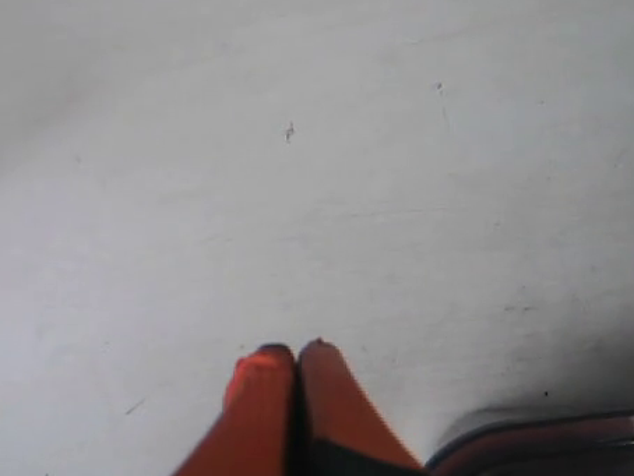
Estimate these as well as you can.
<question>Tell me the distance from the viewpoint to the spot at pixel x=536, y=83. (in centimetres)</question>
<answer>About 28 centimetres.</answer>
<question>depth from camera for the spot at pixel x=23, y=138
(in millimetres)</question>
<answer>The depth is 293 millimetres.</answer>
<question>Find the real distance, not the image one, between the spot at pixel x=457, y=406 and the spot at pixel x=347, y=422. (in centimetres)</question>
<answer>Around 21 centimetres.</answer>
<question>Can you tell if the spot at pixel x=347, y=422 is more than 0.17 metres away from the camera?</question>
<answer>No.</answer>
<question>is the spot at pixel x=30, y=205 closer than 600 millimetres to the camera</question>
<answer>Yes.</answer>
